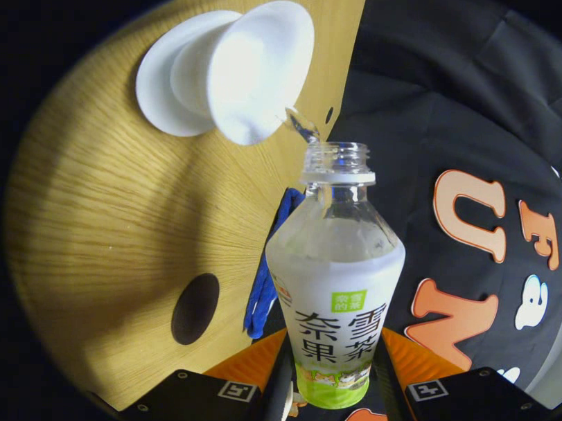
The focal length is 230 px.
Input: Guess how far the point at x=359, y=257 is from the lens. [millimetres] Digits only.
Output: 64
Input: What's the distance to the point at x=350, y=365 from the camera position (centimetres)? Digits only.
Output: 7.9
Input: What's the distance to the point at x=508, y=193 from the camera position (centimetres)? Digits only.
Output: 41.6
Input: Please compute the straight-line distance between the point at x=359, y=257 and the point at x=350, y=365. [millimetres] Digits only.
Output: 71
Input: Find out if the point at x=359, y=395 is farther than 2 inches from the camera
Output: Yes.
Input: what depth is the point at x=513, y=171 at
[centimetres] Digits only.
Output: 42.7
